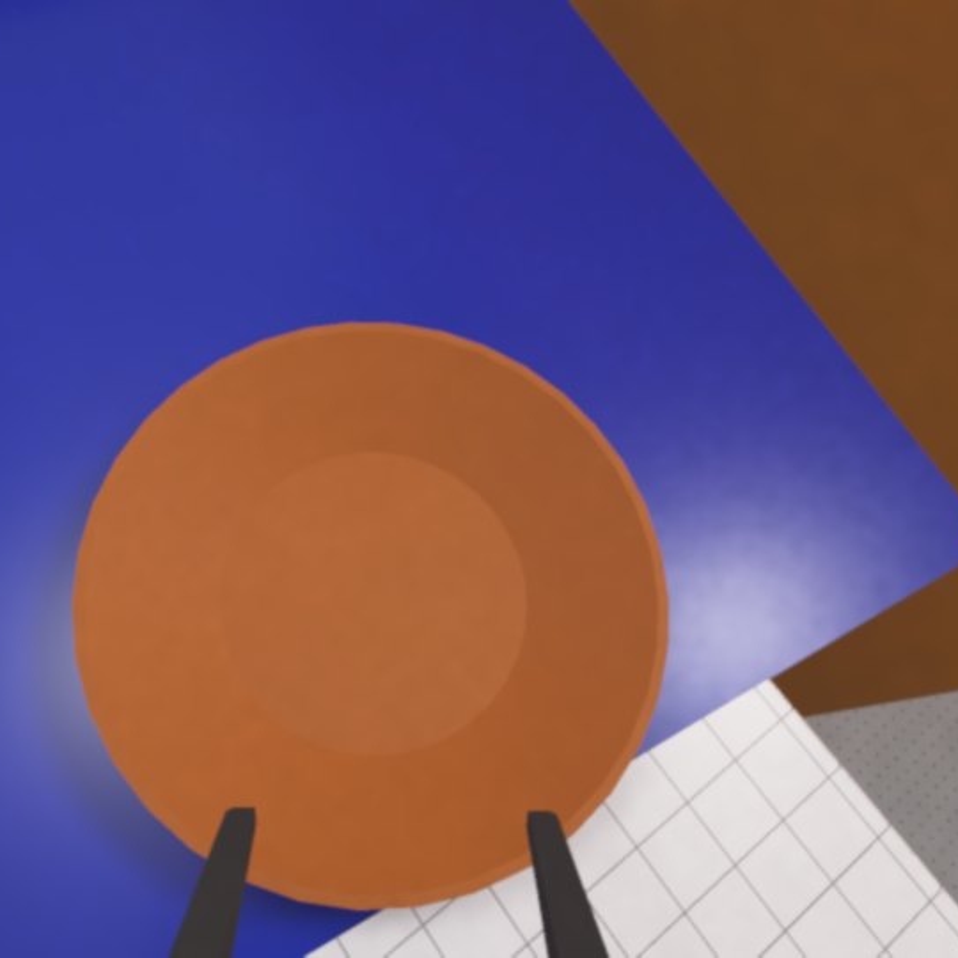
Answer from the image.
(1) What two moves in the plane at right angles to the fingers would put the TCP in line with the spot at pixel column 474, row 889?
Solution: Right by 1.9 centimetres, then down by 6.1 centimetres
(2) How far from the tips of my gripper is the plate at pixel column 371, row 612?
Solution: 10.0 centimetres
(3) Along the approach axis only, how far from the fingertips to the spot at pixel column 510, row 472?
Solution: 12.6 centimetres
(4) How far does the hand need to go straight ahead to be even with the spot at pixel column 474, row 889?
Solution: 3.5 centimetres
